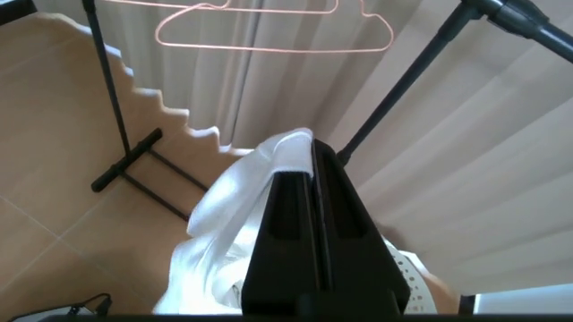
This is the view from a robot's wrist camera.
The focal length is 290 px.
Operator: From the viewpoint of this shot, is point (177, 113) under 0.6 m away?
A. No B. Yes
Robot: A
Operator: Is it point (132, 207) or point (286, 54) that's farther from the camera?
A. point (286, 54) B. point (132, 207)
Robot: B
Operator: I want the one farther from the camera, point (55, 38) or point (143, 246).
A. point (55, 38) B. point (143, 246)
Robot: A
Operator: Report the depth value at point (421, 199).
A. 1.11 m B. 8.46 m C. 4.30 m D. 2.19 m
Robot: A
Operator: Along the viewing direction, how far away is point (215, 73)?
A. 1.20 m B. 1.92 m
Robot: A
